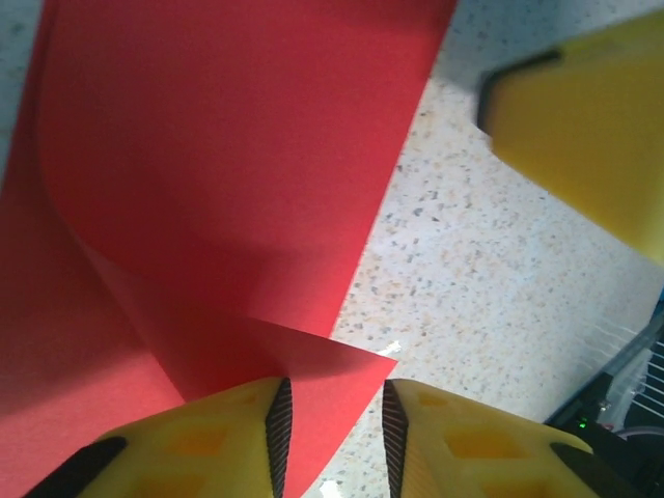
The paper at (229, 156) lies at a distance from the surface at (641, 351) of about 0.637 m.
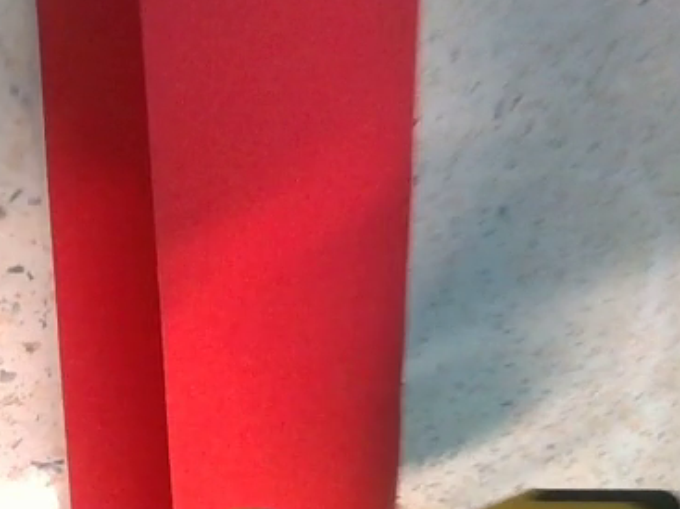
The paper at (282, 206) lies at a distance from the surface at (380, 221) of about 0.035 m.
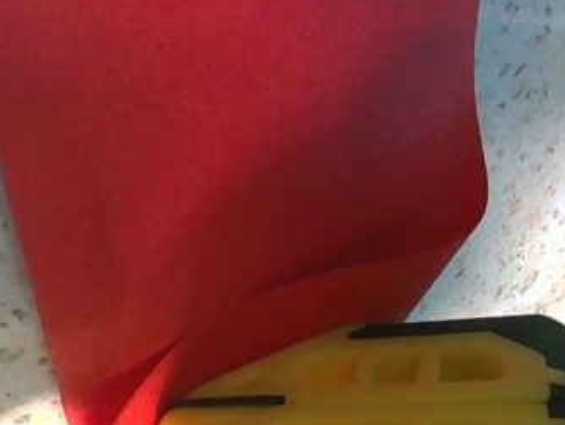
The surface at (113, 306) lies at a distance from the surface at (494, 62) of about 0.094 m.
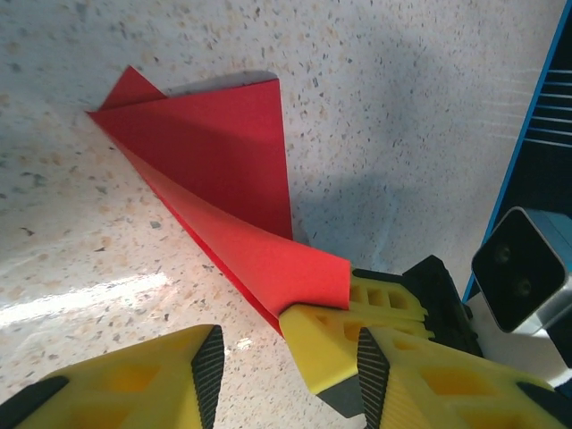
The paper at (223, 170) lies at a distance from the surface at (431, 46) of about 0.185 m.
